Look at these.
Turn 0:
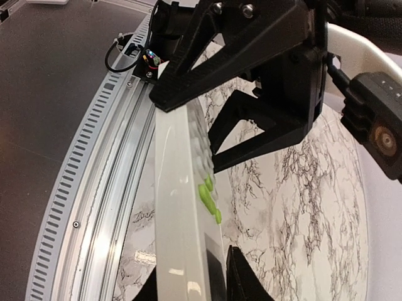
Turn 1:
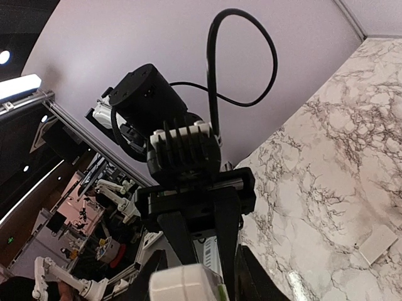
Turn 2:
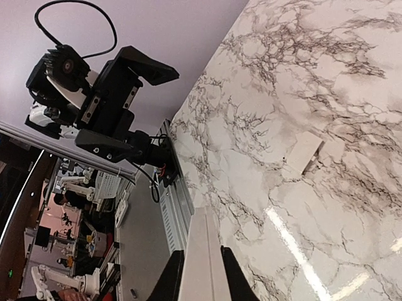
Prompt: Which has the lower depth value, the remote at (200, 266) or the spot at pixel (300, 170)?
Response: remote at (200, 266)

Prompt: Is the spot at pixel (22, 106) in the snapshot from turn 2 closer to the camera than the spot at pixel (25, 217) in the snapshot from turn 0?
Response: No

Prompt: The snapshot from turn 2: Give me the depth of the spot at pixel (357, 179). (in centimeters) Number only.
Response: 19.5

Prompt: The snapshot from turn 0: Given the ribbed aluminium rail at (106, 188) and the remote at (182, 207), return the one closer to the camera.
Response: remote

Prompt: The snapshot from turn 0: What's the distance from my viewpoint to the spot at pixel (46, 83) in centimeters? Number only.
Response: 33.4

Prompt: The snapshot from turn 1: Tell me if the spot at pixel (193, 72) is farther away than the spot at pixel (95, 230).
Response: No

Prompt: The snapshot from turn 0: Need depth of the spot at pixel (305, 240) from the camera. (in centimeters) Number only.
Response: 40.7

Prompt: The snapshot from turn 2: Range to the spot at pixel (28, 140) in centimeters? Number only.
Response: 69.2

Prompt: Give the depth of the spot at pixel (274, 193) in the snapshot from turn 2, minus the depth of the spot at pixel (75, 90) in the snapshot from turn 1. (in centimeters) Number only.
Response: -42.2

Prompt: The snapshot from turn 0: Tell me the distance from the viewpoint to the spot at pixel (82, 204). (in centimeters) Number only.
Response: 28.4

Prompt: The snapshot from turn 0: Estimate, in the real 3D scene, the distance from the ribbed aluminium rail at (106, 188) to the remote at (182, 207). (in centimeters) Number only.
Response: 27.6

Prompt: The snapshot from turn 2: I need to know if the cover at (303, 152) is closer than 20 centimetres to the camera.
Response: No

